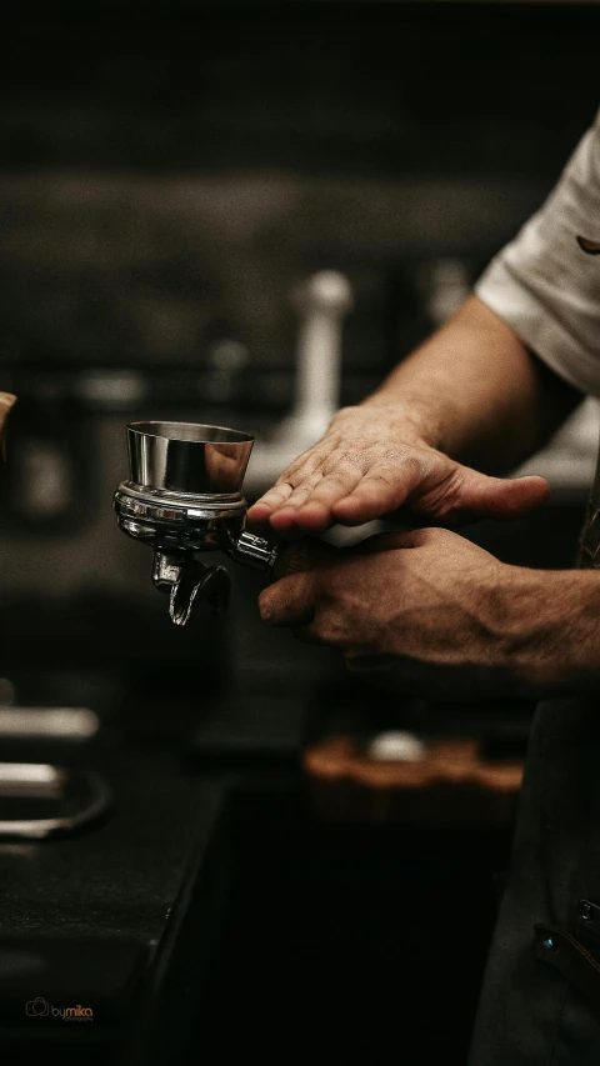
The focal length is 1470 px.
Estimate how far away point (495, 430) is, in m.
1.025
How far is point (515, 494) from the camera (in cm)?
85.0
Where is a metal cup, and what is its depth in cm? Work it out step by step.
Pixel: (188, 458)
Edges: (129, 453), (246, 464)
Span in the image = sqrt((246 - 129)**2 + (464 - 453)**2) = 118 px
Real span ~ 6.3 cm
Depth = focal length * real span / span in the image = 1470 * 6.3 / 118 = 78.5 cm
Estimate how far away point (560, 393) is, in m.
1.084
